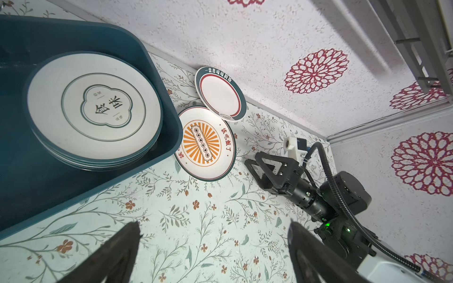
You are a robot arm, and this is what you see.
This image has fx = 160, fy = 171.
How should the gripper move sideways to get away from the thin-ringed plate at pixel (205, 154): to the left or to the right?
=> right
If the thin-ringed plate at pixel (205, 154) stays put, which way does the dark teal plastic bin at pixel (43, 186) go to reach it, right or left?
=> right
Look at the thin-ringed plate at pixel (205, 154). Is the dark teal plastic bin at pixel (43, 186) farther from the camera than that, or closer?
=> closer
